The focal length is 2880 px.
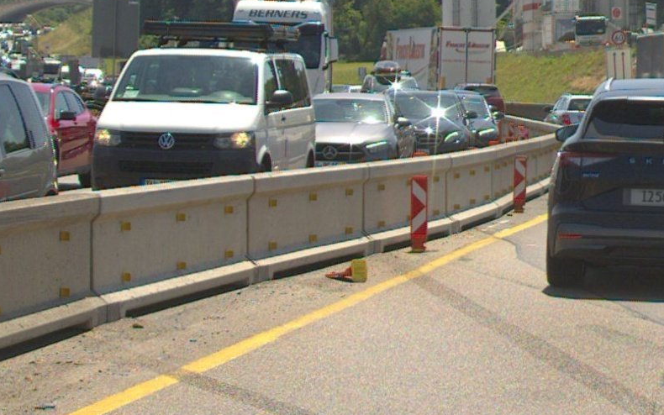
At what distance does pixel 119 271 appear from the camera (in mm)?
17948

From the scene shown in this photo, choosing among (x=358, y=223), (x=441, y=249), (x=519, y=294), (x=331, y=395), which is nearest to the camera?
(x=331, y=395)

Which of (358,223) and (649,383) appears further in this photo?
(358,223)

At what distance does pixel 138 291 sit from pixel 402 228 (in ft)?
26.7

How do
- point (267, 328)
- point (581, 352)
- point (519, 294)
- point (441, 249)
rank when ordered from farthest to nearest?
point (441, 249) → point (519, 294) → point (267, 328) → point (581, 352)

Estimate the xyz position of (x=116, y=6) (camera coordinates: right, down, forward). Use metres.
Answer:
(-5.79, -5.39, 77.86)

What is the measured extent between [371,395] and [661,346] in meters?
3.34

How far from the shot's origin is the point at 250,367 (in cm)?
1522

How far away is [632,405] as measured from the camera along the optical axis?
1363 cm

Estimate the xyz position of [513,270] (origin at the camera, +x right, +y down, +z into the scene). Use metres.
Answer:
(1.47, 0.51, 23.40)

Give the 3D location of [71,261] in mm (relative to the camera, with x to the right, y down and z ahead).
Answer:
(-1509, 309, 16851)

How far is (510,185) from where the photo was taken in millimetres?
35401

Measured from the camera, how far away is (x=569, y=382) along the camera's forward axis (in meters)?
14.7

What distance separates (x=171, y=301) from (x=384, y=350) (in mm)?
2709

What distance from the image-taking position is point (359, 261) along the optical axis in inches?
953

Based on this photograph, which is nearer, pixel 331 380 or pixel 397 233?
pixel 331 380

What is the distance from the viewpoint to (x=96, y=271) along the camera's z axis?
57.0ft

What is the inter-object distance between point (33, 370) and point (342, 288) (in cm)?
623

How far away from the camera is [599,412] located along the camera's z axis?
1336 cm

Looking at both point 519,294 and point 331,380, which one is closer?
point 331,380

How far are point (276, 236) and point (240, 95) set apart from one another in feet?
33.0

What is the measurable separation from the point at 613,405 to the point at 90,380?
2.70 m

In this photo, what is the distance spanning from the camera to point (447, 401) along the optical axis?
13.9 meters
